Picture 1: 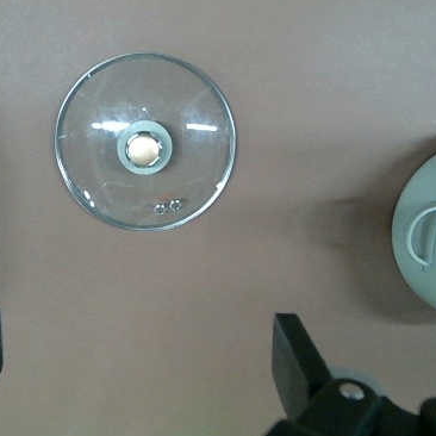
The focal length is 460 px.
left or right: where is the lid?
left
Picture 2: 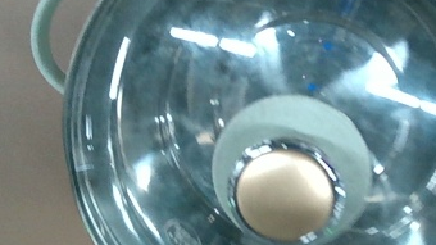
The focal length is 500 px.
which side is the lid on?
right
